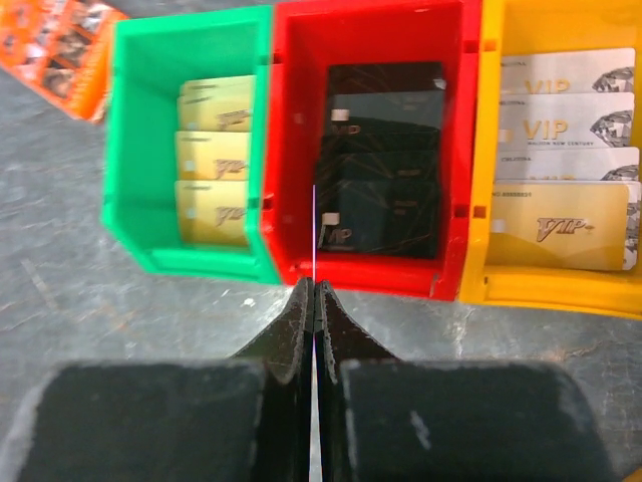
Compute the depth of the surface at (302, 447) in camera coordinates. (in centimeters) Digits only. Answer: 6.7
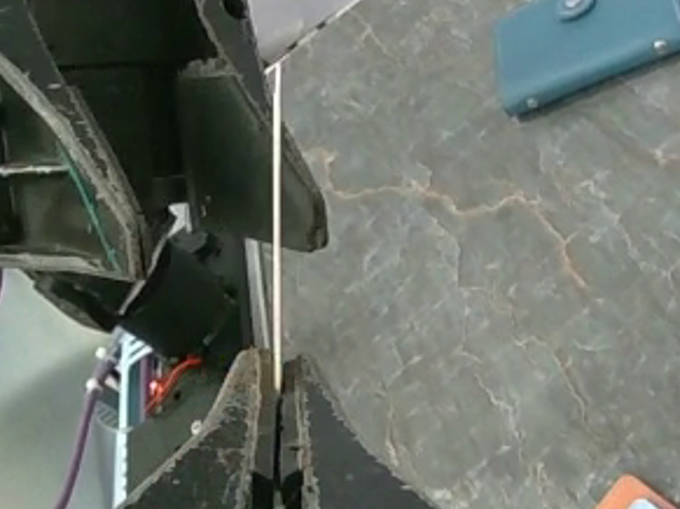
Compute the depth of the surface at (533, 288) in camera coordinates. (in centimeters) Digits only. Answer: 45.9
